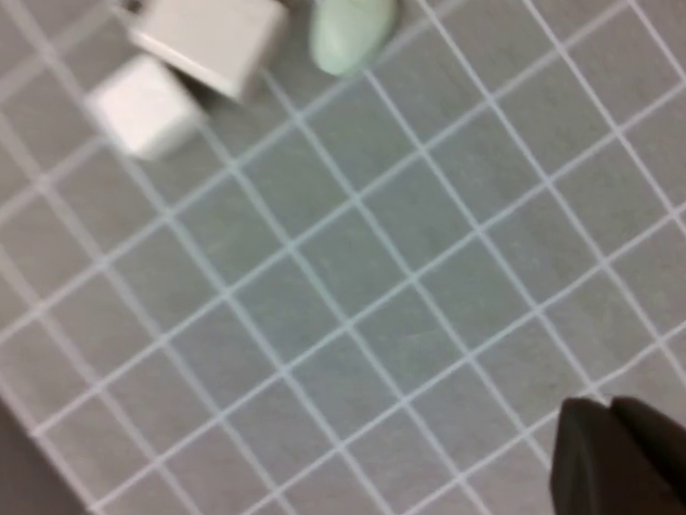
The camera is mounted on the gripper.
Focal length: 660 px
**How far apart are the spot at pixel (340, 385) and the spot at pixel (397, 35) in real space, point to point?**
17.1 cm

**Give me the depth of the spot at pixel (340, 385).**
32.7 cm

**In terms of distance to the camera, which is greater: the spot at pixel (645, 483) or the spot at pixel (354, 441)?**
the spot at pixel (354, 441)

**What's the camera's distance to the spot at pixel (24, 296)?**
32.9 cm

